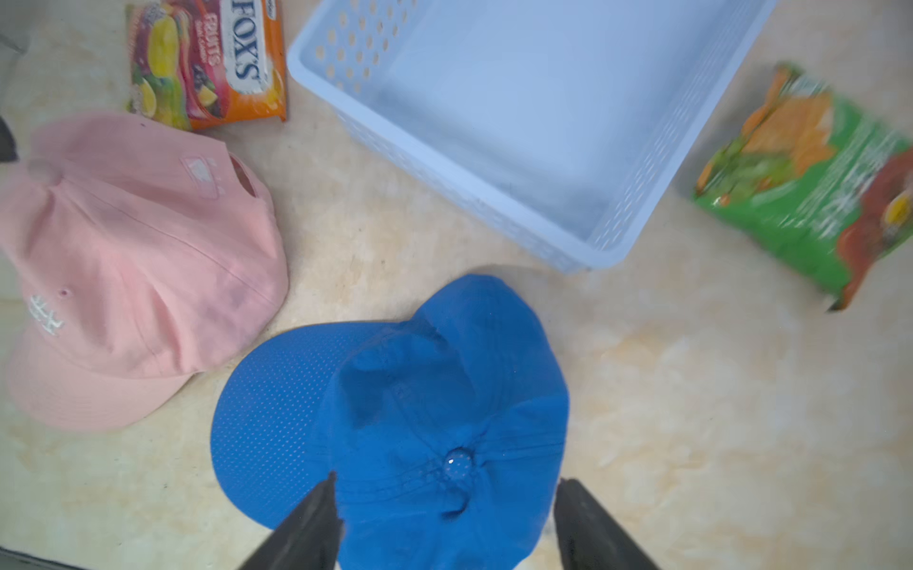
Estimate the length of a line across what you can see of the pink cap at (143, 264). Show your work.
Actual size ≈ 22.0 cm
Endpoints: (137, 116), (150, 412)
Apparent size = √((150 − 137)² + (412 − 116)²) = 296 px
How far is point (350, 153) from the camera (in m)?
0.287
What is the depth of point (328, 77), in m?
0.233
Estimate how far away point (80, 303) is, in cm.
20.8
